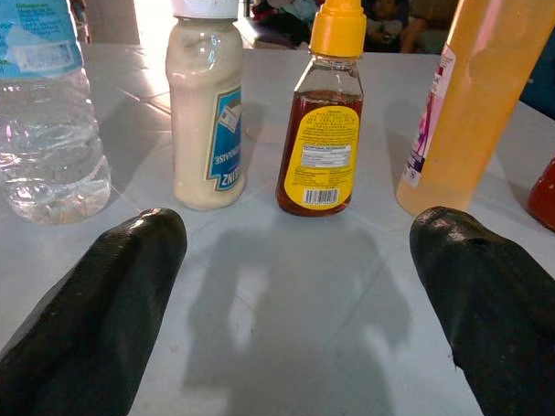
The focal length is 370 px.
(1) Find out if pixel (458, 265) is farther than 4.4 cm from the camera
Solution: Yes.
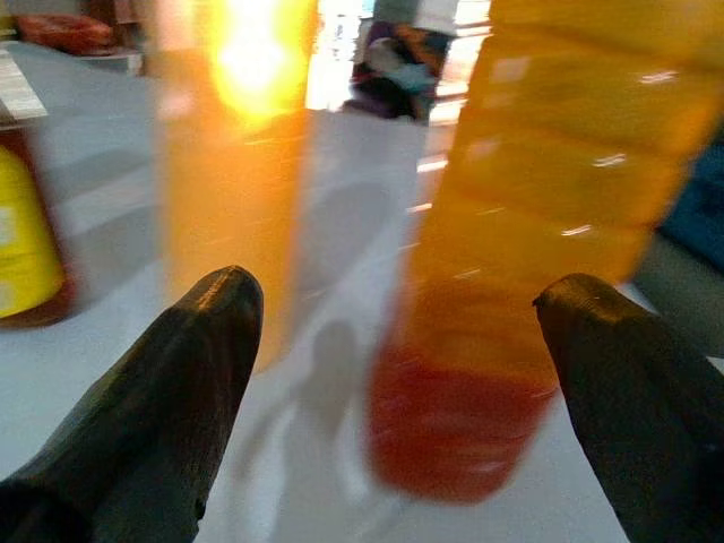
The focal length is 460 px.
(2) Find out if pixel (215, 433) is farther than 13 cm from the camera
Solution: No.
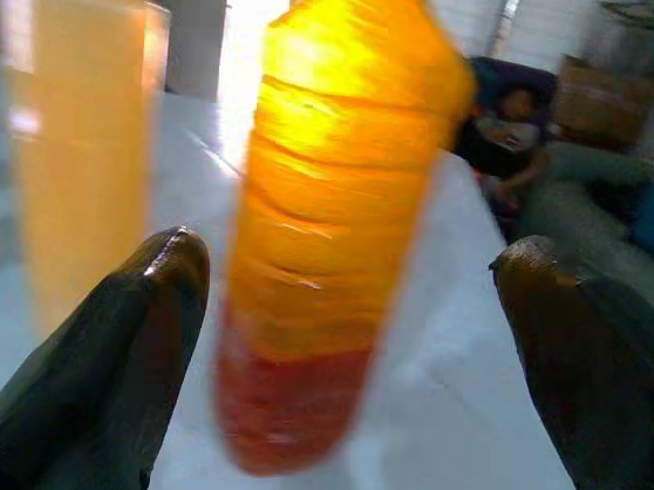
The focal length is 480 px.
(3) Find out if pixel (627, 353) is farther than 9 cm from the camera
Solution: No.
